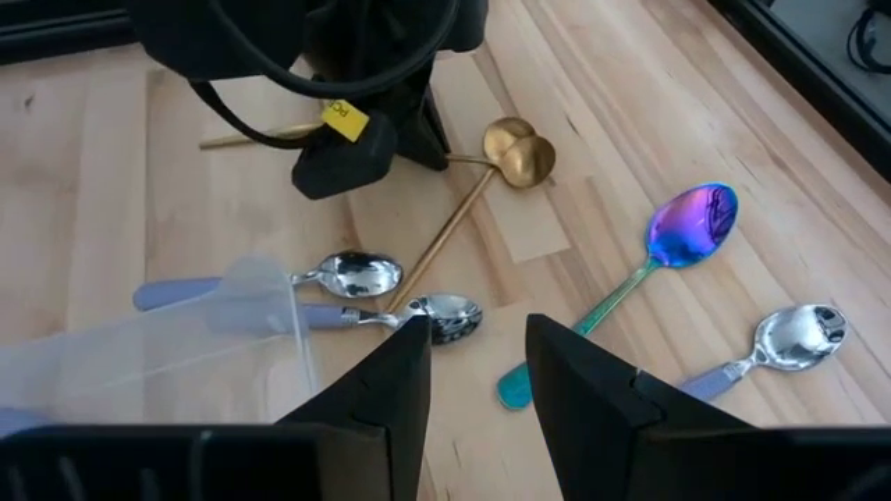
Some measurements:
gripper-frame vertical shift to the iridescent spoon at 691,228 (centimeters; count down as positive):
3
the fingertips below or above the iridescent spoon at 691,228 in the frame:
below
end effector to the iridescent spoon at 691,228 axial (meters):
0.18
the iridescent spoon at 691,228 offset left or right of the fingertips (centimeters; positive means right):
15
